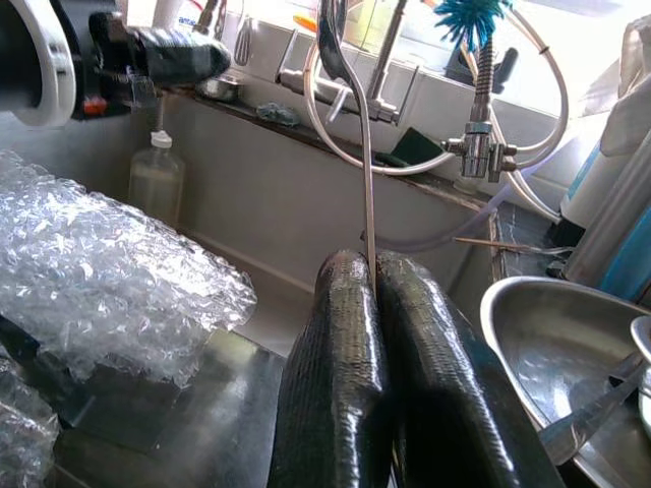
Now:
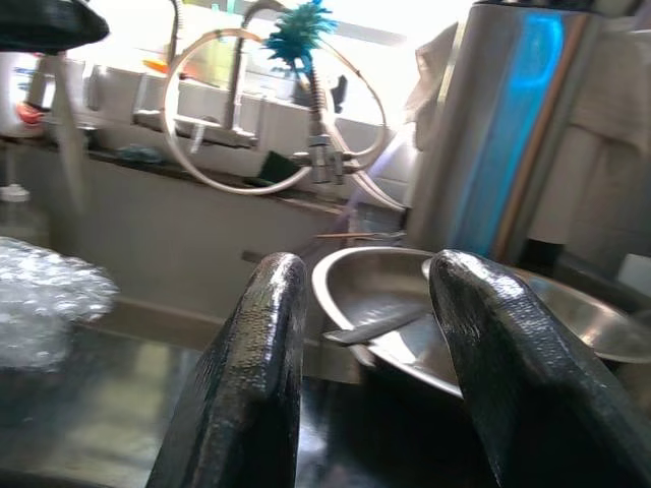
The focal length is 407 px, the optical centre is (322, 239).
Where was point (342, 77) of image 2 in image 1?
[510, 51]
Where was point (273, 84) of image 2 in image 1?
[424, 53]
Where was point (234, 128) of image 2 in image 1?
[378, 99]
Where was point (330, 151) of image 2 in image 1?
[490, 142]
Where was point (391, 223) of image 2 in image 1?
[538, 232]
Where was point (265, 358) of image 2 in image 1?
on the gripper
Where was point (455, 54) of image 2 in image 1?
out of view
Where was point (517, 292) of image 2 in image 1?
out of view
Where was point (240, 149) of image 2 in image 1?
[379, 123]
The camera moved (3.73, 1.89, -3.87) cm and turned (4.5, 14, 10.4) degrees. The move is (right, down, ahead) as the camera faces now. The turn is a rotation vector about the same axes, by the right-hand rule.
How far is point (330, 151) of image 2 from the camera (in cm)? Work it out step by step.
Same point in image 1: (490, 142)
Lens distortion: small
Without the rotation = (490, 142) rotated by (-4.5, -14, -10.4) degrees = (366, 162)
Shift in x = 366 − 330 = 36 px
Pixels from centre = 366 − 322 = 44 px
Depth = (focal length × move right − pixels from centre × move ahead) ÷ shift = (407 × 3.73 − 44 × (-3.87)) ÷ 36 = (1518.11 − (-170.28)) ÷ 36 = 1688.39 ÷ 36 = 46.9 cm
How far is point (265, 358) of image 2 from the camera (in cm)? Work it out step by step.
Same point in image 1: it moves with the camera, so can't triangulate
Depth ≈ 6.1 cm
